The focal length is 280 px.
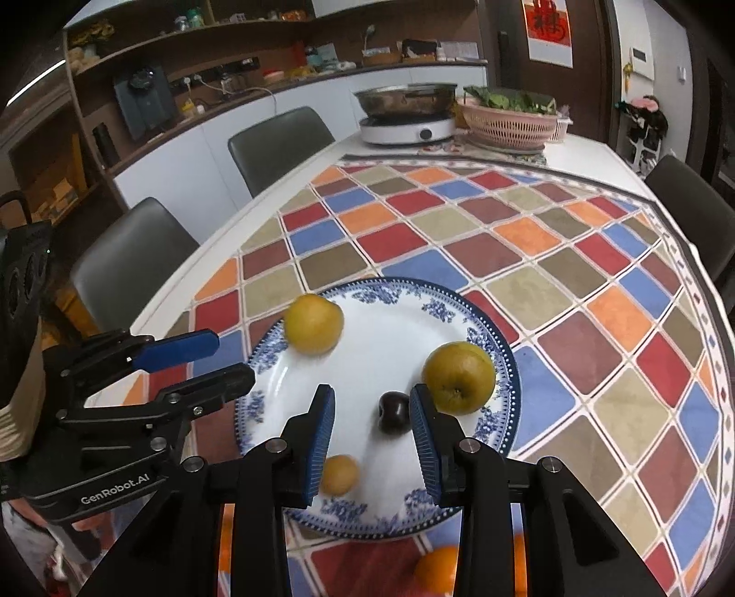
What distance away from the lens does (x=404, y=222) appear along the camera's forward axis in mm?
350

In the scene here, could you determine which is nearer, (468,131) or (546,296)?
(546,296)

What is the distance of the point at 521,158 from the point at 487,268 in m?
0.402

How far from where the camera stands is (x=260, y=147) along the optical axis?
66.1cm

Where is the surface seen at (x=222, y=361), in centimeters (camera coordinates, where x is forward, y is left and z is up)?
(25.2, 14.8, -4.5)

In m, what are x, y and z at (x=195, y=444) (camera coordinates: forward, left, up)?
(0.196, 0.154, -0.112)

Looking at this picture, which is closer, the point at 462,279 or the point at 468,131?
the point at 462,279

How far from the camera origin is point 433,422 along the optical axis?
0.086 metres

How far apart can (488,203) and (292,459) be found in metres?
0.393

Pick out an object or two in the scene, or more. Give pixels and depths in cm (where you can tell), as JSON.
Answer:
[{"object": "small brown fruit", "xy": [338, 474], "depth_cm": 15.1}, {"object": "yellow pear", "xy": [313, 324], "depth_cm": 20.8}, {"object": "blue-patterned plate", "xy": [498, 363]}, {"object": "dark plum", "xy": [393, 412], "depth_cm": 16.9}, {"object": "green-yellow pear", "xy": [458, 371], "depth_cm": 15.8}]

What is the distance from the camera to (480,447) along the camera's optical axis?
0.229 feet

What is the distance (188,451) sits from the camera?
0.629 feet

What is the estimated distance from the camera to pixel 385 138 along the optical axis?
55.6 cm

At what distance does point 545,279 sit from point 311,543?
304mm

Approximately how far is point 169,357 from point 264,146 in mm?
765

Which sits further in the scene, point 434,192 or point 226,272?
point 434,192

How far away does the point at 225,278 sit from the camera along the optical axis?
344 millimetres

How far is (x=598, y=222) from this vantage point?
0.296 m
